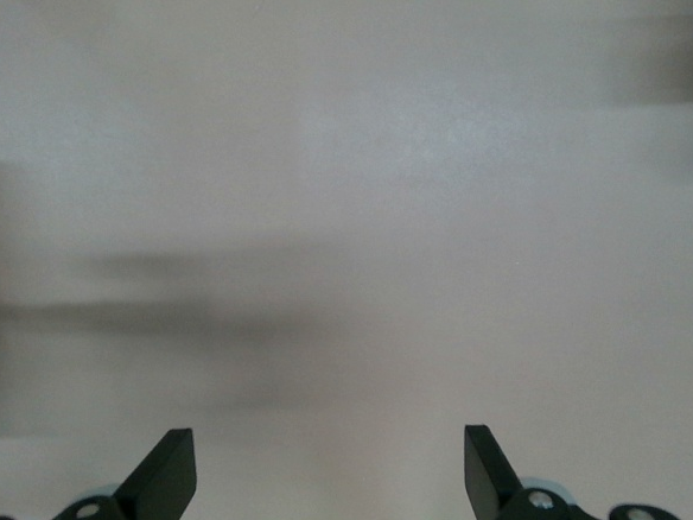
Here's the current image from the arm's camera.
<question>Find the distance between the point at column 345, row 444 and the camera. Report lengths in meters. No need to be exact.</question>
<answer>0.65 m</answer>
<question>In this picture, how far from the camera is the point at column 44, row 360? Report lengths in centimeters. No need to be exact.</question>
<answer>65 cm</answer>
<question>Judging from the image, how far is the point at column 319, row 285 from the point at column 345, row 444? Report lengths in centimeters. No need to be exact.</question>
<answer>24 cm</answer>
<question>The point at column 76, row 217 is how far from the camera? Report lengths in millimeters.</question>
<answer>611 mm</answer>
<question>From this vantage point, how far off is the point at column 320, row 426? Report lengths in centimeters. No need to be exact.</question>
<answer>65 cm</answer>
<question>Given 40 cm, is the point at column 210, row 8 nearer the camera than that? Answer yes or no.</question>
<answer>no</answer>
